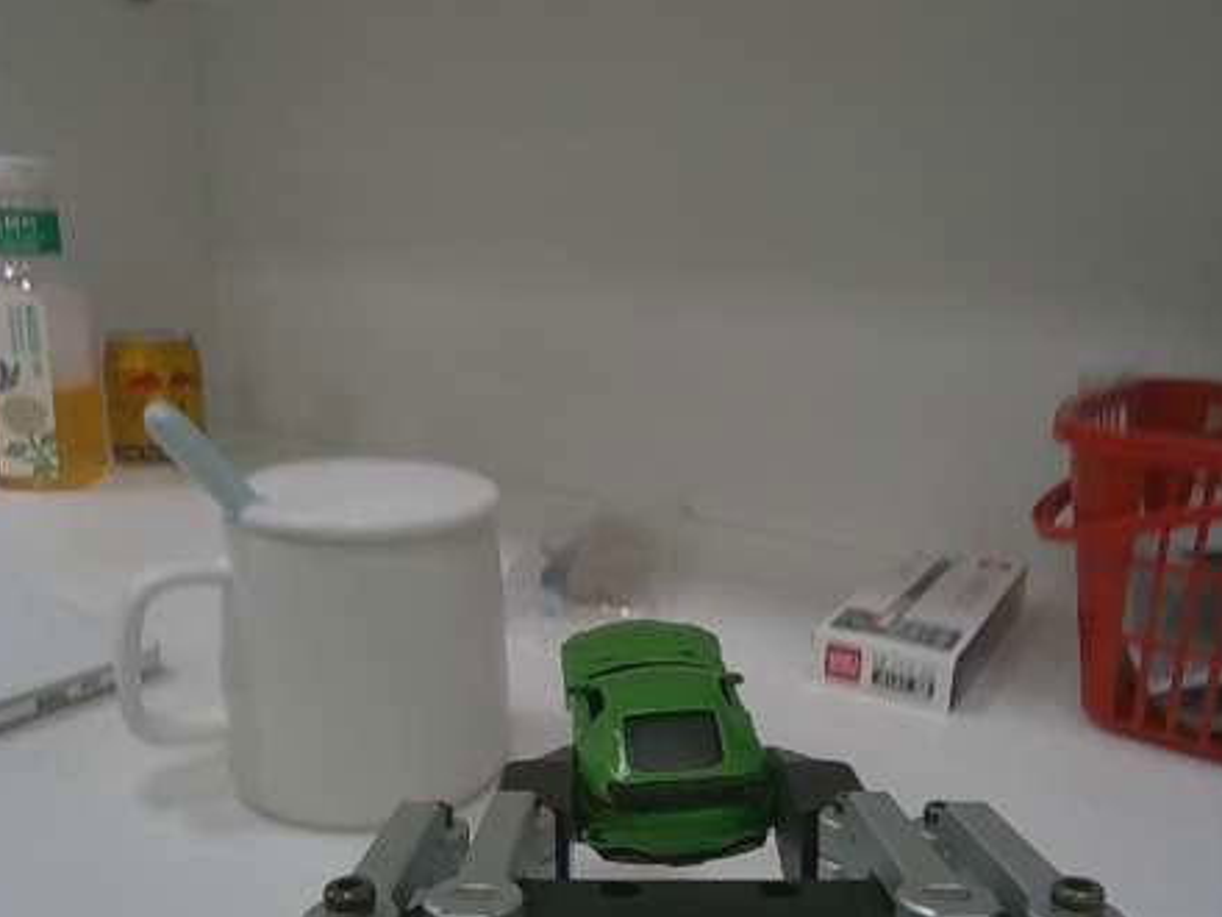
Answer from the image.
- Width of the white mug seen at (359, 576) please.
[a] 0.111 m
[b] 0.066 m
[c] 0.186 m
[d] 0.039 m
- a
